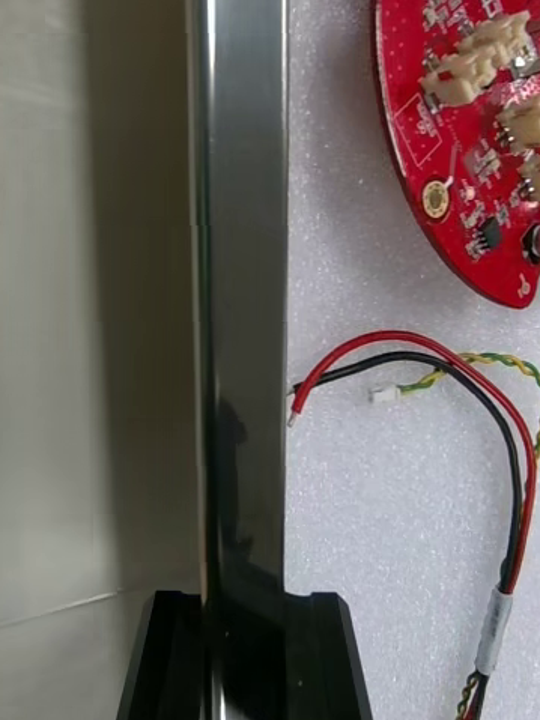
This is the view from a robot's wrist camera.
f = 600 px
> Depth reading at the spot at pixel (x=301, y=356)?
12.9 centimetres
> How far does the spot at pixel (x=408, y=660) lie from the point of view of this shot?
17.6 centimetres
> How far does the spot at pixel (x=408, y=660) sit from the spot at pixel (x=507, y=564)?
4.2 centimetres
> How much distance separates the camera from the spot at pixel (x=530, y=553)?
19.0 centimetres
